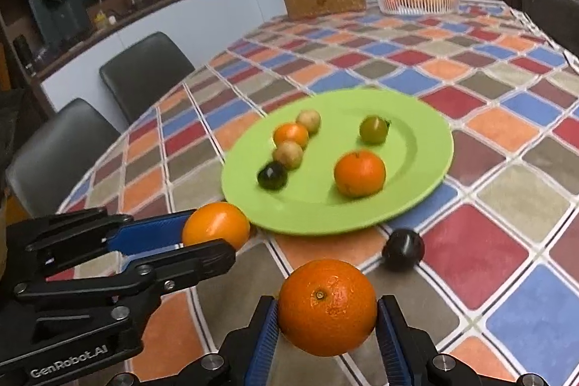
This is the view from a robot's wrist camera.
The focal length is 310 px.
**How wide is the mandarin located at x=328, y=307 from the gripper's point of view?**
About 37 mm

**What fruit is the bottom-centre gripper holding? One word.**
Orange

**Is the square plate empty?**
The plate is round, not square, and it has several small round items on it.

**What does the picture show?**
Two robot grippers each hold an orange-coloured fruit over a table with a colourful patterned cloth, near a green plate of small round items.

